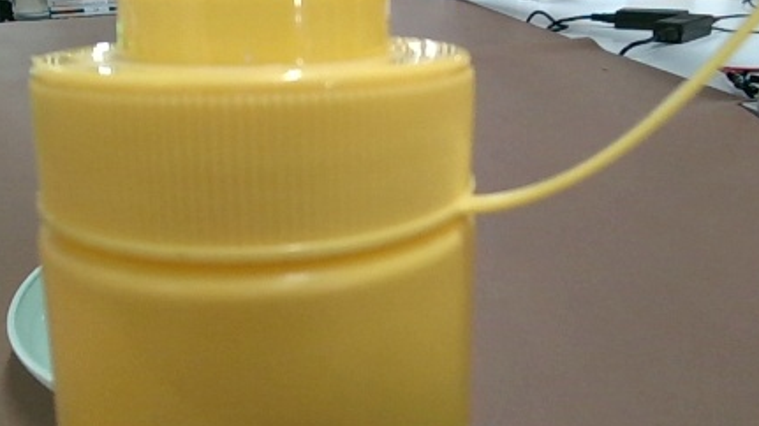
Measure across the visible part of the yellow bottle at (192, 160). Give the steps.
Actual size ≈ 5.0 cm
Opposite edges: (39, 160), (469, 160)
Apparent size = 469 - 39 = 430 px
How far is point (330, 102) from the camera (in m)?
0.07
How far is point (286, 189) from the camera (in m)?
0.07
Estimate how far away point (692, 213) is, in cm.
42.7
